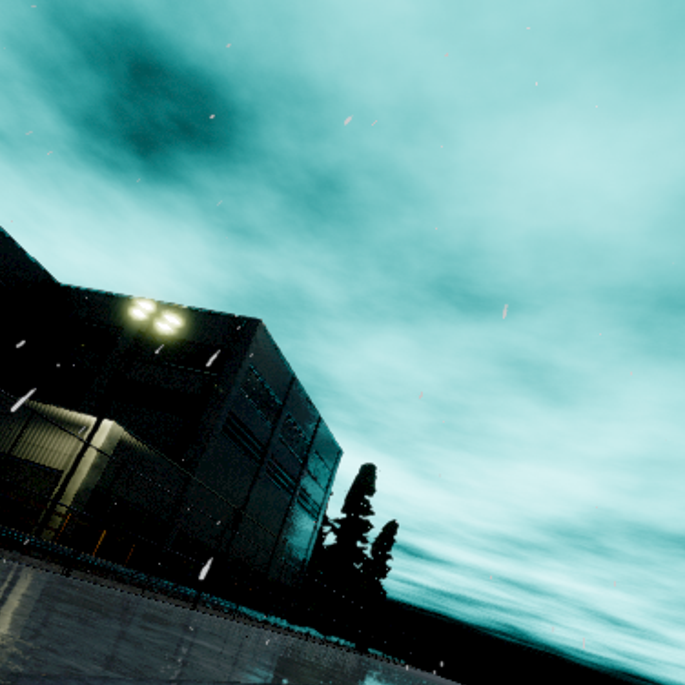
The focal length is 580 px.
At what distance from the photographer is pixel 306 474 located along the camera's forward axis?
4965 centimetres

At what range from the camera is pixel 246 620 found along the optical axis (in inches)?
763

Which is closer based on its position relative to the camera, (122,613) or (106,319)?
(122,613)

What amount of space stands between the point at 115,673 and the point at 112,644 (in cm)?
112

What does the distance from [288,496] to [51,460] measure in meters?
23.9

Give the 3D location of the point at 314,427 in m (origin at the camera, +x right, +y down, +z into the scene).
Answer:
(-2.29, 6.89, 49.29)

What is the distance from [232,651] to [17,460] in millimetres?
22557

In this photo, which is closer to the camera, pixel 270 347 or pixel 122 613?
pixel 122 613

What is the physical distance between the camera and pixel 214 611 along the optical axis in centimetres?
1713

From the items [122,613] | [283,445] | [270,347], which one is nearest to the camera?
[122,613]

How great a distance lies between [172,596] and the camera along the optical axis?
15.7 meters

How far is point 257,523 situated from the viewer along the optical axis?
136 ft

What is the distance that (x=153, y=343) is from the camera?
3748 centimetres

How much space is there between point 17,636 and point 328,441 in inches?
1998

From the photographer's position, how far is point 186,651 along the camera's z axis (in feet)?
17.9

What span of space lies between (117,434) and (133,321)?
14160 millimetres

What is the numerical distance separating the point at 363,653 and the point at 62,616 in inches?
1411

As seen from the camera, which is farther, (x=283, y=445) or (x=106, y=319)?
(x=283, y=445)

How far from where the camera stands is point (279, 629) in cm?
2230

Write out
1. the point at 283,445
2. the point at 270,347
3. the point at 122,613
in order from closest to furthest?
the point at 122,613 → the point at 270,347 → the point at 283,445

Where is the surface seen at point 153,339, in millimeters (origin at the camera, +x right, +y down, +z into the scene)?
(-12027, -291, 37617)

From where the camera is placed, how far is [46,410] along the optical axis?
26.6 m

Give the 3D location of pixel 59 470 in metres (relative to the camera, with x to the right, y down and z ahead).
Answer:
(-11.75, 5.24, 24.94)
